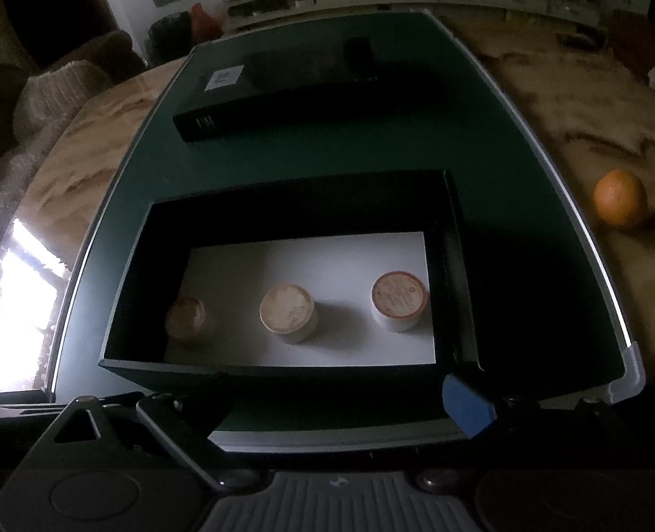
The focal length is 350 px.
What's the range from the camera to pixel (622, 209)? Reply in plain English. The depth of pixel (622, 209) is 25.1 cm.
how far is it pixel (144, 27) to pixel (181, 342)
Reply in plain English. The estimated distance from pixel (181, 342) to pixel (144, 27) is 239.4 cm.
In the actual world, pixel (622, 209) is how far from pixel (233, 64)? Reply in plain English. Pixel (622, 209) and pixel (233, 64) are 54.3 cm apart.
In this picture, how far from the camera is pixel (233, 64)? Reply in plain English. The scene depth at pixel (233, 64) is 46.4 cm.
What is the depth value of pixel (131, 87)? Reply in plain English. Measured from the camera, pixel (131, 87) is 69.4 cm away.
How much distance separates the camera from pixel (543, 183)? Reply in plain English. The distance from the camera to pixel (543, 183) comes out to 31.3 cm.
